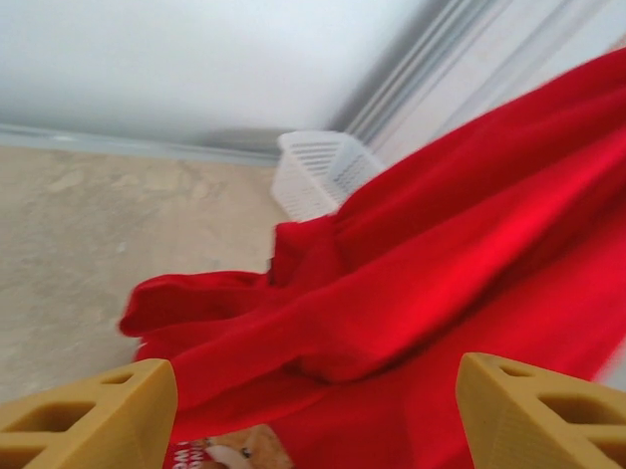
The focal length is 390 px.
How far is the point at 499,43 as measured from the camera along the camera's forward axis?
67.1 cm

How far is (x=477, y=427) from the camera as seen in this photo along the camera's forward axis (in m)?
0.085

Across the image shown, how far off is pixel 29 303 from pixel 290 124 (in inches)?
23.97

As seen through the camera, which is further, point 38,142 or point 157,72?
point 157,72

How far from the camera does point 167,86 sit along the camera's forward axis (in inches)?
23.53

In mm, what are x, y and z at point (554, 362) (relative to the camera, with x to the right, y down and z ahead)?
(90, 48, 144)

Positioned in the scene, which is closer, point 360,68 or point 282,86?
point 282,86

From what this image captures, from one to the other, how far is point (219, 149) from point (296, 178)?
18.0cm

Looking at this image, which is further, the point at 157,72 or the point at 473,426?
the point at 157,72

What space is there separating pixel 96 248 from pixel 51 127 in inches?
9.84

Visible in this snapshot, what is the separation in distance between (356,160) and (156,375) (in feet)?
2.486

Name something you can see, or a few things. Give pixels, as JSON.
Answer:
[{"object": "basket", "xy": [319, 174]}, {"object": "t-shirt", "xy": [414, 284]}]

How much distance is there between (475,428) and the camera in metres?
0.086

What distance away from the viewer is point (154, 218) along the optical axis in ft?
1.628

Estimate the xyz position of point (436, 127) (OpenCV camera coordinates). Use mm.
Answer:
(241, -208, 757)

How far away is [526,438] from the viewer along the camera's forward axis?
0.066m

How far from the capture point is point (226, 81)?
65.0cm

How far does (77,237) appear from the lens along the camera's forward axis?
0.415 meters
